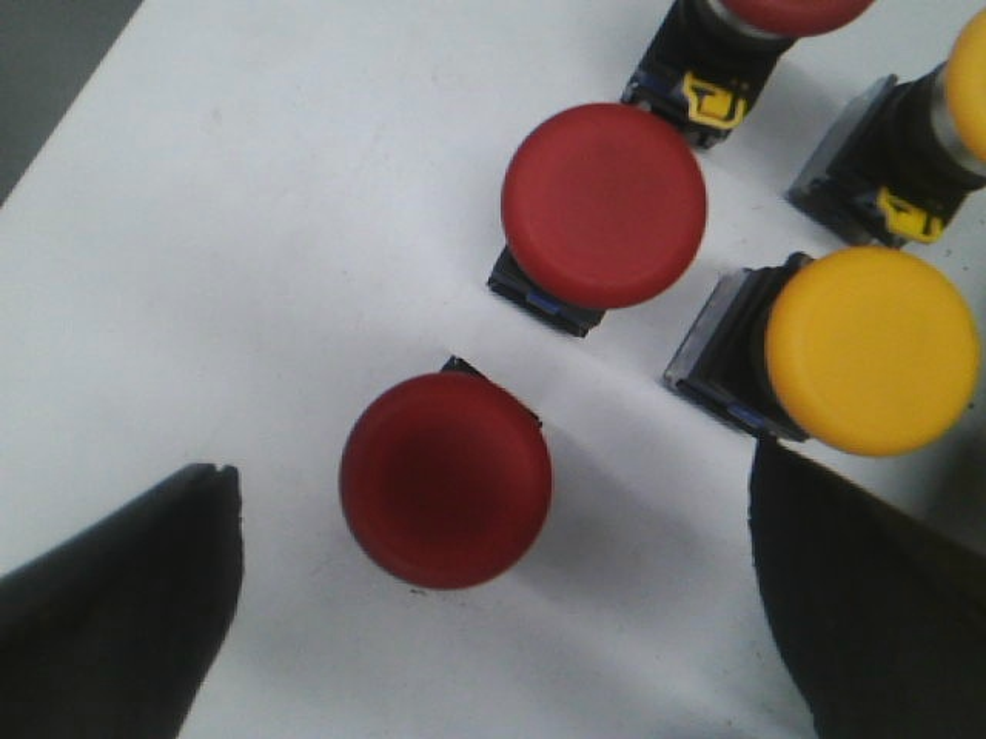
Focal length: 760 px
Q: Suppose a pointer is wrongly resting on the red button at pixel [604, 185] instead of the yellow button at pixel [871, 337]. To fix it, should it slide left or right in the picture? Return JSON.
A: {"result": "right"}
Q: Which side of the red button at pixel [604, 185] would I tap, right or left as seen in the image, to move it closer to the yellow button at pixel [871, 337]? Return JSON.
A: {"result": "left"}
